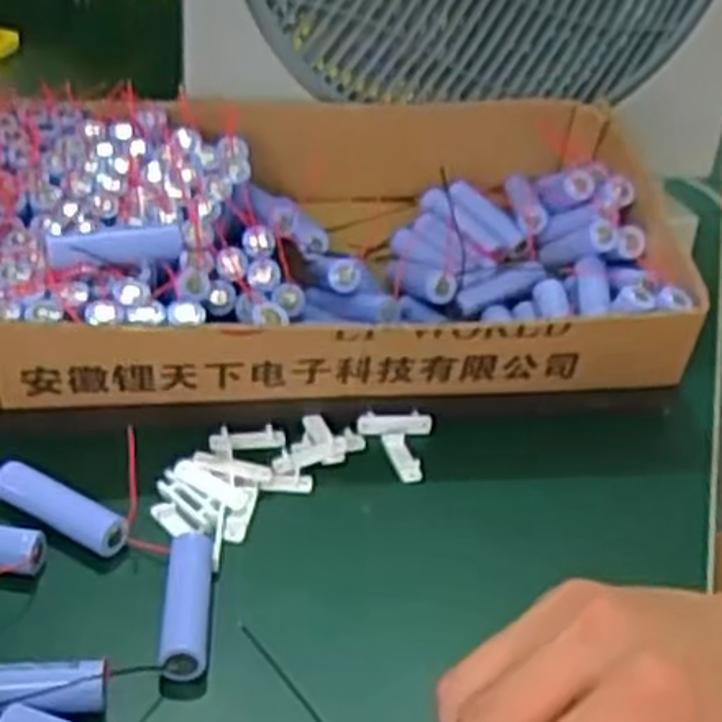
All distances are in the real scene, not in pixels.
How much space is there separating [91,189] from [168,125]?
0.066 metres

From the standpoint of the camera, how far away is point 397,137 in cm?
67.2

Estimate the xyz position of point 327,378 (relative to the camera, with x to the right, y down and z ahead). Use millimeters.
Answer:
(-16, 8, 528)

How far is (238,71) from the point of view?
0.744 metres

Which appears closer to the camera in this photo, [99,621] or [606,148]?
[99,621]

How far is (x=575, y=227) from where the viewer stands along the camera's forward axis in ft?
2.086

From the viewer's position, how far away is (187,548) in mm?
447

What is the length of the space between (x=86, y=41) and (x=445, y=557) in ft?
3.561

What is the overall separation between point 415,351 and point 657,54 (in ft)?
1.070

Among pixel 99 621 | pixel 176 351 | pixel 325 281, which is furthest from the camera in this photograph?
pixel 325 281

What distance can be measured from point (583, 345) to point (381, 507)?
0.130 metres

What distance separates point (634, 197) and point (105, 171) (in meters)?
0.300

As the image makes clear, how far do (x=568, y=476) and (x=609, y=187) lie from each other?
0.621 ft

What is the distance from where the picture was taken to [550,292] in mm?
607

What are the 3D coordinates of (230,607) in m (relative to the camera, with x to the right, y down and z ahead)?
(-0.054, 0.102, 0.445)

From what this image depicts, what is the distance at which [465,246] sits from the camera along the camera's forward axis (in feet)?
2.097

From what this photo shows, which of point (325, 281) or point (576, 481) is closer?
point (576, 481)

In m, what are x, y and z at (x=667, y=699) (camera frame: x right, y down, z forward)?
(0.083, 0.091, 0.292)

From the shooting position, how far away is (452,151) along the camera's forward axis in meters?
0.682

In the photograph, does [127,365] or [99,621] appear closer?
[99,621]

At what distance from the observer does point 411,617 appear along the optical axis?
467 mm

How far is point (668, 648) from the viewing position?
0.991 feet

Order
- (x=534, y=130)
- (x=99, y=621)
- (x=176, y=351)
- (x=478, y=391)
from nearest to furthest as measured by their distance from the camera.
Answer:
(x=99, y=621)
(x=176, y=351)
(x=478, y=391)
(x=534, y=130)
